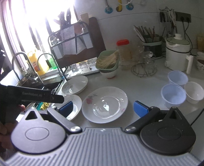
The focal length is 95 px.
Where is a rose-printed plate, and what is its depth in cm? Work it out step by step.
Position in the image: (104, 104)
Edges: (82, 111), (128, 98)
Apparent size = √((128 − 82)² + (111 − 98)²) = 48 px
Real size ≈ 20.0 cm
Depth = focal length × real size ÷ apparent size = 95 × 20.0 ÷ 48 = 39.6 cm
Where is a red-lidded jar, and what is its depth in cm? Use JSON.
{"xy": [123, 51], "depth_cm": 58.8}
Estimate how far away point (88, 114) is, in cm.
37.8
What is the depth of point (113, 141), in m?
0.044
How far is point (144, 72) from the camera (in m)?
0.539
